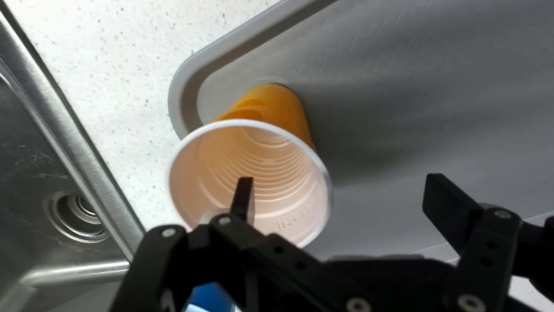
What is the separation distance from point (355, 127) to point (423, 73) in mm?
68

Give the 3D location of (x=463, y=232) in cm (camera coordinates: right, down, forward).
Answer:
(7.3, 3.2, 12.5)

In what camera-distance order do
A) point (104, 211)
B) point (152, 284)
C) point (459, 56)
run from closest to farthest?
point (152, 284) → point (459, 56) → point (104, 211)

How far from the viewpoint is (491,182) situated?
292 millimetres

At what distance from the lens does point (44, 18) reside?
0.255 meters

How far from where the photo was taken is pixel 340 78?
256mm

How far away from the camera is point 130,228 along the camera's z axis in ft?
1.188

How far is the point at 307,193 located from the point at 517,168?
8.24 inches

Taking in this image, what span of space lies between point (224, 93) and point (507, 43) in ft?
0.724

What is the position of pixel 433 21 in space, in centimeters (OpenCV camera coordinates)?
(11.2, -9.6, 23.0)

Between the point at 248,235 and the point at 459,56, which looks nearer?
the point at 248,235

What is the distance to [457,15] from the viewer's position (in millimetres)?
227

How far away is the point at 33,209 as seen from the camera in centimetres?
54.9

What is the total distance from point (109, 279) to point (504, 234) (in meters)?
0.636

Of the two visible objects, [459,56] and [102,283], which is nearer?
[459,56]

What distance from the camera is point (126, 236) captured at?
1.211 ft

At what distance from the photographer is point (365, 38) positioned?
24.0 centimetres

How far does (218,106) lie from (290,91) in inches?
2.57

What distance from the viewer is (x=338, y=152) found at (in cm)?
29.0

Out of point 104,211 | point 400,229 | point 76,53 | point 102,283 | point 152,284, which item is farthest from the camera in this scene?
point 102,283

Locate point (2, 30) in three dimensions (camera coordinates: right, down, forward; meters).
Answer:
(-0.229, -0.101, 0.261)

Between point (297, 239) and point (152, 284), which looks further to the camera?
point (297, 239)

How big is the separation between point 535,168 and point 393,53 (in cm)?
17.1
